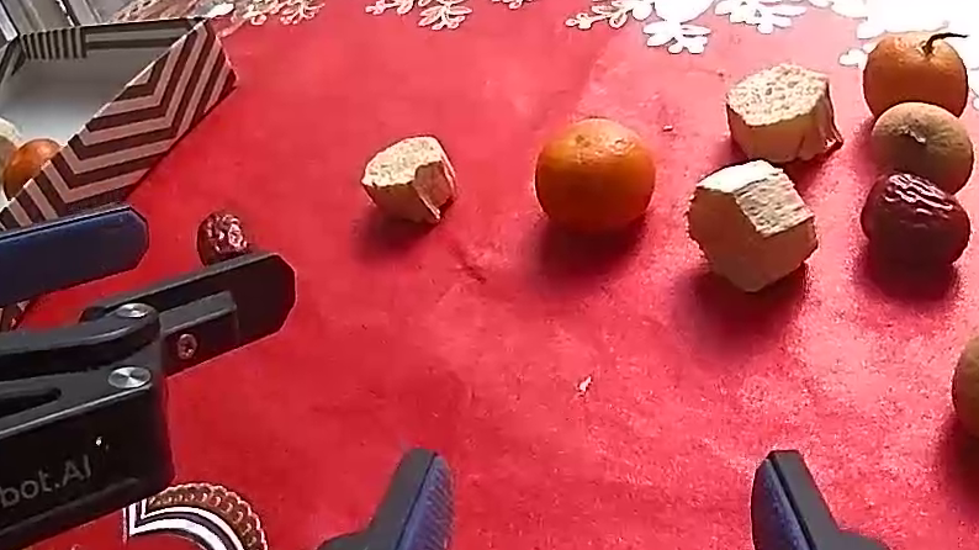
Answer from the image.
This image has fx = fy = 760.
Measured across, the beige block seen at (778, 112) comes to 3.0 cm.
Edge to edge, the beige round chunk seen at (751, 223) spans 2.7 cm.
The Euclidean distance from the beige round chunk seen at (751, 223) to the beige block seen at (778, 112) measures 5.1 cm.
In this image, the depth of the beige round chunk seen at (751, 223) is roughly 16.9 cm.
